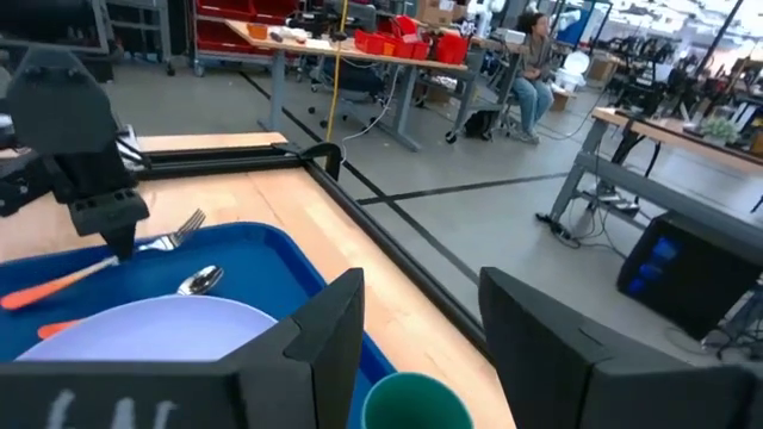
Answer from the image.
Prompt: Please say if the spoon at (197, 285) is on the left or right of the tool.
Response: Left.

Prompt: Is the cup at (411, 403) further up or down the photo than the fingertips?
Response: Down.

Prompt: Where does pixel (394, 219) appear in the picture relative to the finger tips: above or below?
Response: Above.

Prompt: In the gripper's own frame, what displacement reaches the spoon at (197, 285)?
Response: Left 22.3 cm, down 17.0 cm, forward 28.3 cm.

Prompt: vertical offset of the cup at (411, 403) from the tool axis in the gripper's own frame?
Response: Down 18.2 cm.

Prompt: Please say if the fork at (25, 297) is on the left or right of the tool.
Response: Left.

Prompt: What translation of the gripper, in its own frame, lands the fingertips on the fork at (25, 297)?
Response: Left 36.1 cm, down 14.9 cm, forward 22.3 cm.

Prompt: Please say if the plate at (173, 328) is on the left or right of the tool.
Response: Left.

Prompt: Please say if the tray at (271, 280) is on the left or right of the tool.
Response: Left.

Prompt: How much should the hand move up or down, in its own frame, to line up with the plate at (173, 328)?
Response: Down 17.8 cm.

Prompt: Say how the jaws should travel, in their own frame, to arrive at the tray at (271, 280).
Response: Left 15.4 cm, down 19.1 cm, forward 33.1 cm.

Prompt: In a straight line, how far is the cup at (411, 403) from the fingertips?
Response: 22.3 cm.

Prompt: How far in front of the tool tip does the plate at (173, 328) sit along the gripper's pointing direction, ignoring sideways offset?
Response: 21.5 cm.

